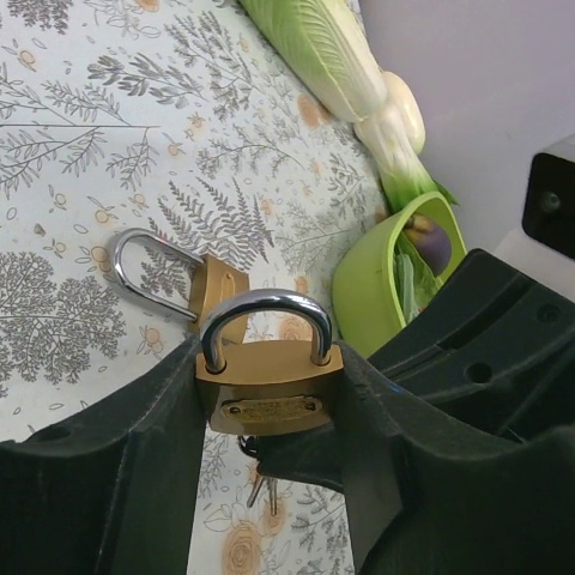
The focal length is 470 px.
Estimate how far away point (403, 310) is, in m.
0.424
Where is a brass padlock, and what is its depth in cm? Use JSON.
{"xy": [261, 388], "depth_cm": 11.4}
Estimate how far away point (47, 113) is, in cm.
26.8
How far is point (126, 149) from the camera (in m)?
0.309
